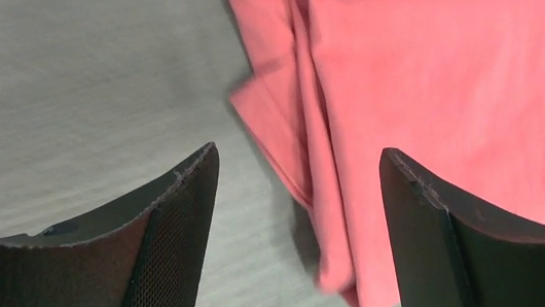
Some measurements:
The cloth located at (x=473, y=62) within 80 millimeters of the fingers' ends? nope
